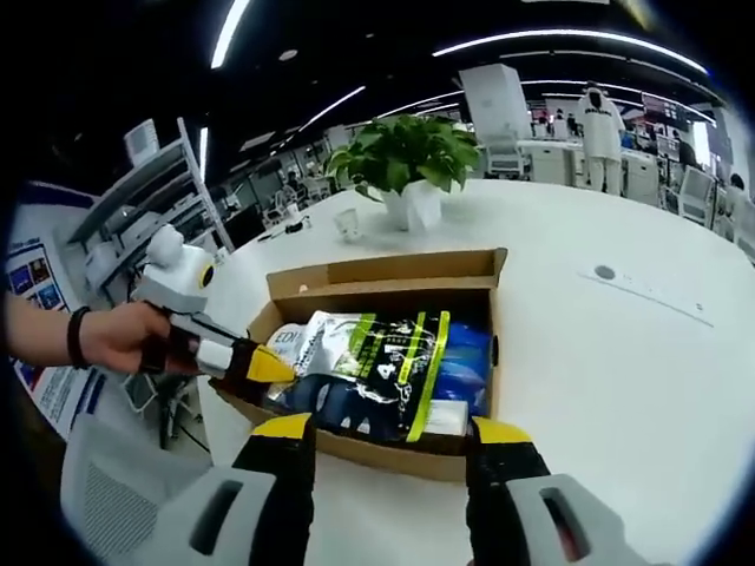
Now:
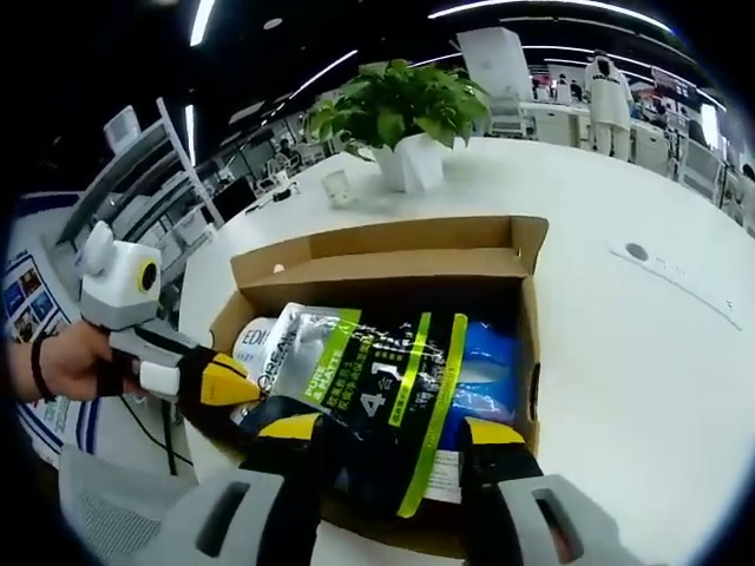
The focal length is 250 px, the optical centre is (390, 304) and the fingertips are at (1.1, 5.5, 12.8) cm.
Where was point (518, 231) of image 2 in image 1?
[495, 261]
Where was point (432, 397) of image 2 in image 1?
[427, 364]
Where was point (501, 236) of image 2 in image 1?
[484, 265]
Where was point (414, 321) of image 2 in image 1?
[413, 318]
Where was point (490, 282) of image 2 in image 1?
[466, 293]
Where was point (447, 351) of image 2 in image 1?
[436, 335]
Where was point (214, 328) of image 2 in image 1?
[250, 329]
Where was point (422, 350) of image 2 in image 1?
[420, 336]
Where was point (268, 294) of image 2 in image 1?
[296, 305]
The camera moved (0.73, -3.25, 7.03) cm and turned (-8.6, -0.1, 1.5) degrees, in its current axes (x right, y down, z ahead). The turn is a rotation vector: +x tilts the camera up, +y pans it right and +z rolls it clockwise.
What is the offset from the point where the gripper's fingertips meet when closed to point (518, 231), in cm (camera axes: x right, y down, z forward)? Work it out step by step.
Match in image 1: (495, 261)
Lens distortion: too large to triangulate
Estimated depth ≈ 21.7 cm
Right of the camera ≈ 12.7 cm
Down from the camera ≈ -7.2 cm
From the fingertips = (right, down, depth) − fingertips = (12.7, -7.2, 21.7) − (1.1, 5.5, 12.8) = (11.6, -12.7, 8.9) cm
Between the fingers? no
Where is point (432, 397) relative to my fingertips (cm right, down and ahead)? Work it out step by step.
Match in image 1: (427, 364)
Lens distortion: small
With the camera's turn undone = (427, 364) rotated by (8.6, 0.1, -1.5) degrees = (428, 324)
Shift in y = 324 − 397 = -73 px
Pixels from centre = 324 − 304 = 20 px
Depth = (focal length × move down − pixels from centre × move ahead) ÷ shift = (250 × (-3.25) − 20 × 7.03) ÷ (-73) = (-812.5 − 140.6) ÷ (-73) = -953.1 ÷ (-73) = 13.1 cm
Right of the camera ≈ 2.4 cm
Down from the camera ≈ 5.2 cm
From the fingertips = (right, down, depth) − fingertips = (2.4, 5.2, 13.1) − (1.1, 5.5, 12.8) = (1.3, -0.3, 0.3) cm
Between the fingers? yes
